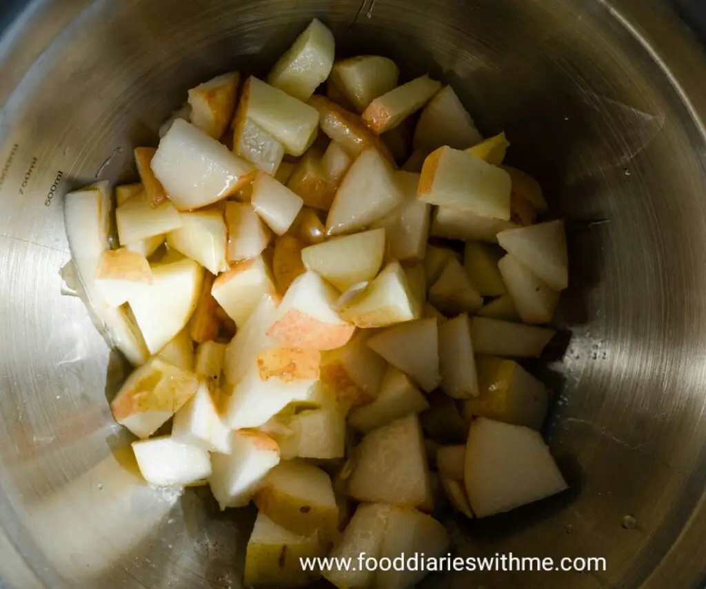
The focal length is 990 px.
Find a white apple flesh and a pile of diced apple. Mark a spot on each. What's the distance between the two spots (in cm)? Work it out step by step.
White apple flesh: at (198, 167), depth ≈ 26.3 cm
Pile of diced apple: at (327, 307), depth ≈ 26.4 cm
Gap across the image ≈ 5.1 cm
Depth gap = 26.4 − 26.3 = 0.1 cm
Total distance = √(gap across the image² + depth gap²) = √(5.1² + 0.1²) = 5.1 cm
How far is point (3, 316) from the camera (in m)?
0.246
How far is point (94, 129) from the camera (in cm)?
25.8
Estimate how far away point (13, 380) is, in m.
0.247
